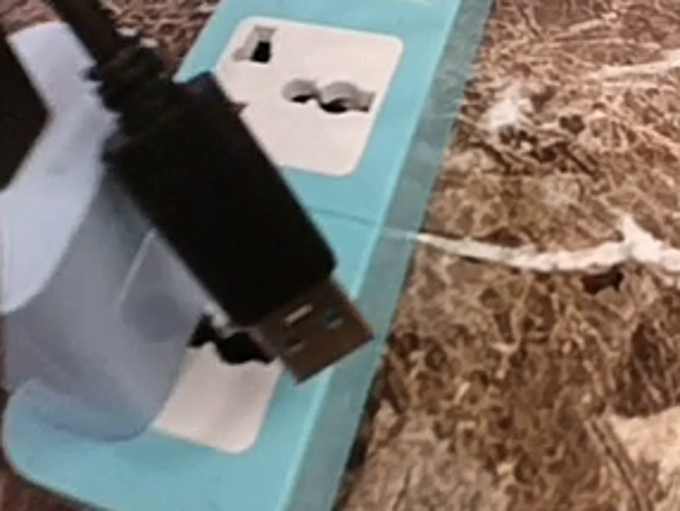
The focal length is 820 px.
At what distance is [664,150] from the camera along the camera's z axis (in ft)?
0.553

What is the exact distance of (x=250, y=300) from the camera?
0.318ft

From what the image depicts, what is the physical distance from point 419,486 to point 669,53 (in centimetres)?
12.0

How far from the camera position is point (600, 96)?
0.584 ft

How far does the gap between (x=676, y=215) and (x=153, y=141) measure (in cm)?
11.7

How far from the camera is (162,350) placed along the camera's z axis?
11.5 centimetres

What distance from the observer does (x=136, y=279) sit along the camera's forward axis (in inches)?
4.06

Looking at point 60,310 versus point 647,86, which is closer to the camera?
point 60,310

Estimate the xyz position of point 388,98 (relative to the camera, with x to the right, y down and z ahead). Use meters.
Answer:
(0.009, -0.028, 0.145)

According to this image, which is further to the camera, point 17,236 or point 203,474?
point 203,474

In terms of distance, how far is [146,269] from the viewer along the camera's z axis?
0.343 ft

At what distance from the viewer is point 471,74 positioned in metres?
0.185

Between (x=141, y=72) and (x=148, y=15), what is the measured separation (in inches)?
5.43

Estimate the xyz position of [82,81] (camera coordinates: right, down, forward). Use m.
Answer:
(-0.032, -0.021, 0.097)

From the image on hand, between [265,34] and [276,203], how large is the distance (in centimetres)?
7.7

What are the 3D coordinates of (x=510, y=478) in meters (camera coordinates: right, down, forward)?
(0.029, 0.039, 0.137)

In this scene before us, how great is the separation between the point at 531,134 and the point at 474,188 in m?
0.020

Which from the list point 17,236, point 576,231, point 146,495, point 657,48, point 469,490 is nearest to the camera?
point 17,236

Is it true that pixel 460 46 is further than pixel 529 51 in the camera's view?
No

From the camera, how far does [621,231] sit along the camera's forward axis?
160 millimetres

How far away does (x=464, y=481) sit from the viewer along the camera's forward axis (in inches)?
5.44

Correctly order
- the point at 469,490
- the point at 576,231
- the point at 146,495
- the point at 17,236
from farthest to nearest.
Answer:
the point at 576,231 > the point at 469,490 > the point at 146,495 > the point at 17,236

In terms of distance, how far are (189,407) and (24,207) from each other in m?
0.042
